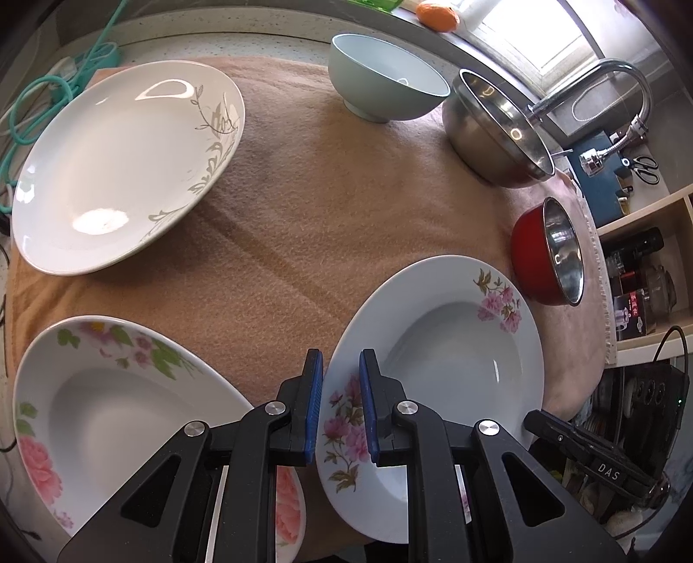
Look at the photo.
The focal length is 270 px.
- Is the pale bowl at (386, 87) nearer to the camera than the red bowl at (546, 251), or the other way round?
- the pale bowl
- Does the tan cloth at (303, 243) fall at a range of less than 31 centimetres from the camera? Answer yes or no.
- yes
- For this image, determine the depth of the steel bowl at (498, 134). A rough figure will do.
- roughly 17 centimetres
- How much is the distance from the pale bowl at (386, 87) to the tan cloth at (303, 243)? A rough figure will do.
- roughly 13 centimetres
- Between the red bowl at (546, 251) and the steel bowl at (498, 134), how far is it? A rough figure will do.
- roughly 11 centimetres
- Give me the depth of the point at (406, 198). A rough figure will do.
- roughly 19 centimetres
- So how much further back is the point at (168, 264) than the point at (454, 453), then? A rough figure will do.
- roughly 6 centimetres
